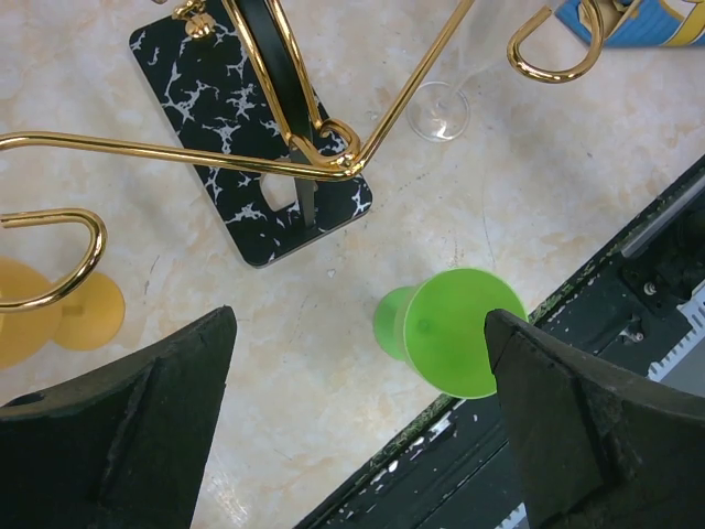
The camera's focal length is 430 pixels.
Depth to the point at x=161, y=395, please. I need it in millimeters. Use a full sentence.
The point at x=161, y=395 has a depth from the camera of 96 millimeters.
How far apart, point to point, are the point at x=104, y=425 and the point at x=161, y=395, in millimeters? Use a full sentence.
Taking depth into account, the point at x=104, y=425 and the point at x=161, y=395 are 21 millimeters apart.
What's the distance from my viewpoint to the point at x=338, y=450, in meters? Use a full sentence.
Along the camera's viewing axis, the point at x=338, y=450 is 0.42 meters out.
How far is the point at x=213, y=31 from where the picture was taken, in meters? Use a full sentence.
The estimated depth of the point at x=213, y=31 from the camera is 0.42 meters.
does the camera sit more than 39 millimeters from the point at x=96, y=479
yep
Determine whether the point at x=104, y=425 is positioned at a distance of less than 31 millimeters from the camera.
nope
